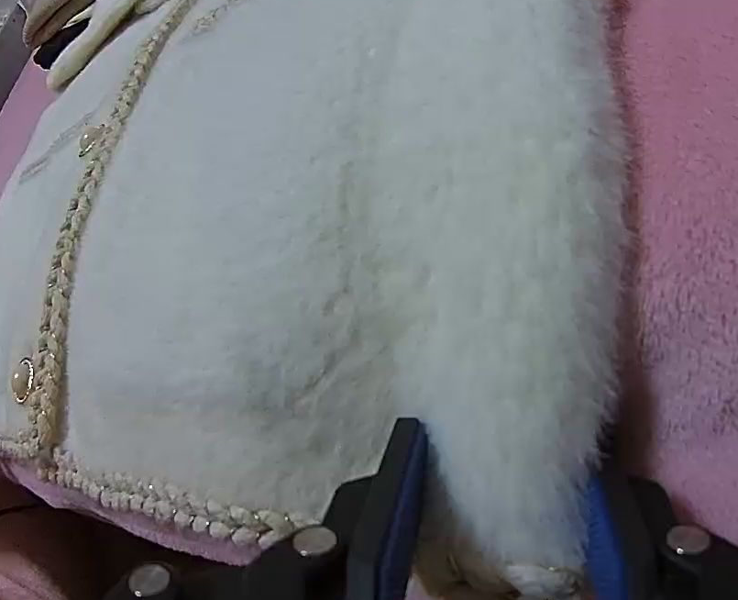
Q1. How far is pixel (x=83, y=65) from where the picture was taken? No need to be exact.
A1. 46 cm.

Q2. camera to pixel (x=191, y=316) distance pls
No need to be exact.
A2. 17 cm.

Q3. Could you estimate how much farther pixel (x=105, y=515) is from the camera than pixel (x=442, y=50)? No need to be exact.
A3. 6 cm.

Q4. Say whether pixel (x=59, y=94) sits closer to the lens than pixel (x=221, y=286) does. Write 1 for yes and 0 for no.
A4. 0

Q5. How much distance separates the camera from pixel (x=528, y=347)? No need to be exact.
A5. 10 cm.

Q6. What's the 3D distance pixel (x=105, y=515) to pixel (x=59, y=94)? No need to be exact.
A6. 47 cm.

Q7. What is the direct line distance between pixel (x=191, y=316) and pixel (x=442, y=50)? No need to be exact.
A7. 11 cm.

